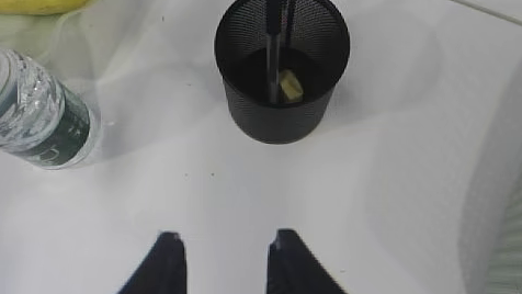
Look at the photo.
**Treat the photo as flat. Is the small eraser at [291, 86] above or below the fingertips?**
above

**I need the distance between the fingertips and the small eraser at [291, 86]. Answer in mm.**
285

